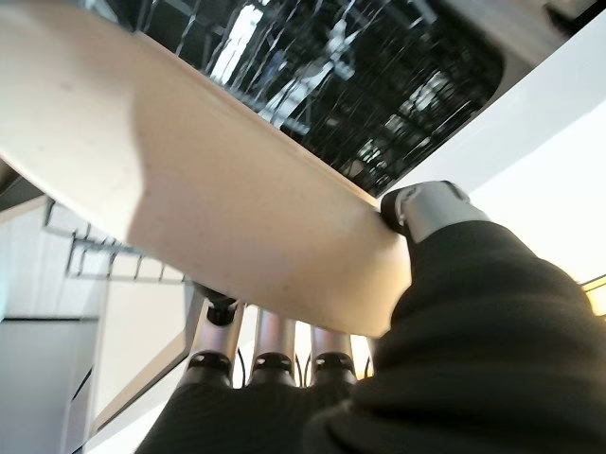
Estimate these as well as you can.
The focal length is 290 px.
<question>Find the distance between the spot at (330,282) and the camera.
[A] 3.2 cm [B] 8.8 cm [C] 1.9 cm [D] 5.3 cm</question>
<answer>[B] 8.8 cm</answer>
